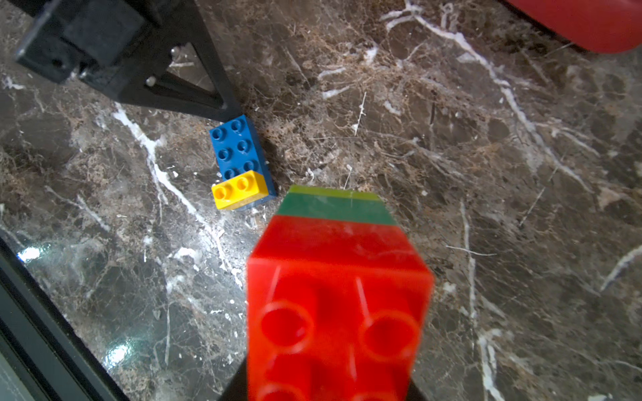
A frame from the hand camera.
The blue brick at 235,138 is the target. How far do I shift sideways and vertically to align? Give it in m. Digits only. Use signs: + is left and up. [0.068, 0.049]
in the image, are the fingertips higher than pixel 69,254 no
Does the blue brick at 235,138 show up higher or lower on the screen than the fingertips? higher
